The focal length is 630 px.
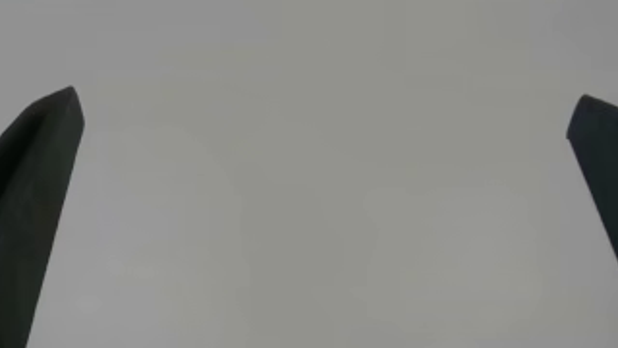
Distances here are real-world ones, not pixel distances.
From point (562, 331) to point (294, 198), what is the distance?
0.126 metres

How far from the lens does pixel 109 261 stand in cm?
27.0

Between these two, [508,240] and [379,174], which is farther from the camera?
[379,174]

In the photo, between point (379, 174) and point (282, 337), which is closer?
point (282, 337)

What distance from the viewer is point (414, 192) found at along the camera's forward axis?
0.302m

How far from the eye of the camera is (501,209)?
0.970ft

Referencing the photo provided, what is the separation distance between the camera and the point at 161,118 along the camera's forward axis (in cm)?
33.6

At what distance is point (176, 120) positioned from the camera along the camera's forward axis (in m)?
0.335

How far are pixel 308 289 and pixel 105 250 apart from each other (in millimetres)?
92

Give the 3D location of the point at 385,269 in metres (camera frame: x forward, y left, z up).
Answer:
(0.272, -0.032, -0.040)

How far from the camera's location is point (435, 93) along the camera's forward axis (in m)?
0.355

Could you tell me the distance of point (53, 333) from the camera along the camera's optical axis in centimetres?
24.6

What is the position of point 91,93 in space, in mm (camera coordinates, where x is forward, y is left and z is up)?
(349, 125, 46)

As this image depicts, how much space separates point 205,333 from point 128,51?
202mm

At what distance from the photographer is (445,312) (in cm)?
25.8

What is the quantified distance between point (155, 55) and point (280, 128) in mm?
103

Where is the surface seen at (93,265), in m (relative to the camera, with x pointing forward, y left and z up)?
(0.269, 0.094, -0.040)

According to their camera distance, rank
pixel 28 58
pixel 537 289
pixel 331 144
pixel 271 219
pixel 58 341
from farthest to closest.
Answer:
pixel 28 58
pixel 331 144
pixel 271 219
pixel 537 289
pixel 58 341

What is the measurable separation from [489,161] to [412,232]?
0.210ft

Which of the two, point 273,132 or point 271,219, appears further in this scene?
point 273,132

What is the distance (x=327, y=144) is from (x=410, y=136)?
0.044 metres

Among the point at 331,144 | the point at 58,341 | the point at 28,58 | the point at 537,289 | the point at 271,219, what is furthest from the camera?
the point at 28,58

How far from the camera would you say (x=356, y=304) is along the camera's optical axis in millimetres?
260
